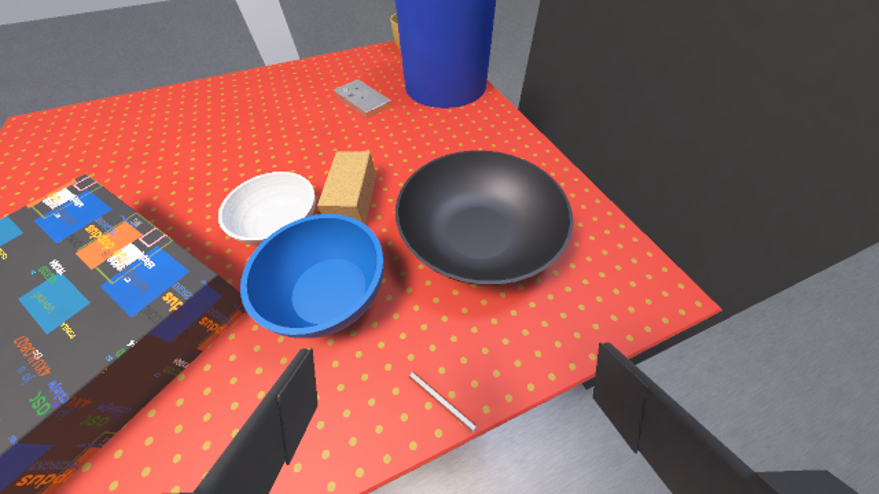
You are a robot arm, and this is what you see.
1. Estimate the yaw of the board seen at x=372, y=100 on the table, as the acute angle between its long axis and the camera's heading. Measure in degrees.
42
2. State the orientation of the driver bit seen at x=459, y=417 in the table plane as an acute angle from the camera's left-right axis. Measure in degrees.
38
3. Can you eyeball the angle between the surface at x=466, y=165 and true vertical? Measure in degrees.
31
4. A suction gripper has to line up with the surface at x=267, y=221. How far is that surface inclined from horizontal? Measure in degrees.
1
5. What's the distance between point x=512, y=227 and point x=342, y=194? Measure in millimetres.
179
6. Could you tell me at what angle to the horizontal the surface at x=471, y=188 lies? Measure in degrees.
35
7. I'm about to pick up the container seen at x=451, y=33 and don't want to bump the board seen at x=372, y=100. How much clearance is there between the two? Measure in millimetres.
35
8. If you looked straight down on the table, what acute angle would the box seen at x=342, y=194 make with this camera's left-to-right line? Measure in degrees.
88
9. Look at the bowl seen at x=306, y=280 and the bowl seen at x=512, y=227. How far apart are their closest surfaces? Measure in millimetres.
19
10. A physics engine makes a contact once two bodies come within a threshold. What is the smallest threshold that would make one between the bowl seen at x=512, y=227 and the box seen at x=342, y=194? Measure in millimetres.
40
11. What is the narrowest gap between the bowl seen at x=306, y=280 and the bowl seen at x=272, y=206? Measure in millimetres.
6
